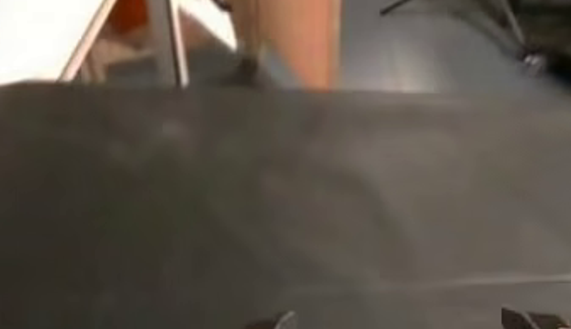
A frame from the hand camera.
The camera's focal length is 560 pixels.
Is pixel (x=48, y=44) farther from the camera than pixel (x=131, y=187)? Answer yes or no. -> yes
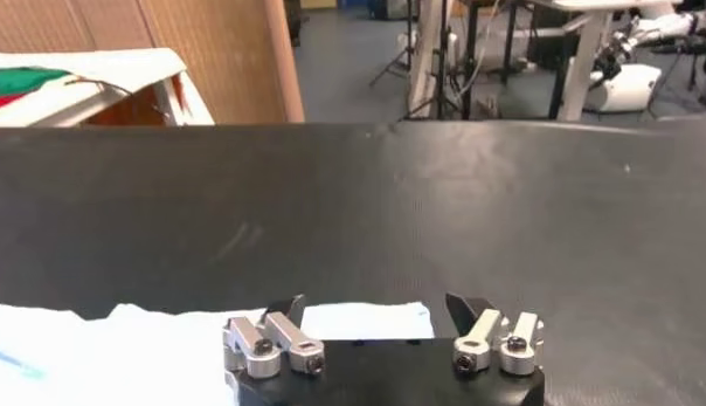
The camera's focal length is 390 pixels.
Is pixel (x=117, y=49) farther from the camera than pixel (x=690, y=172)? Answer yes or no. -> yes
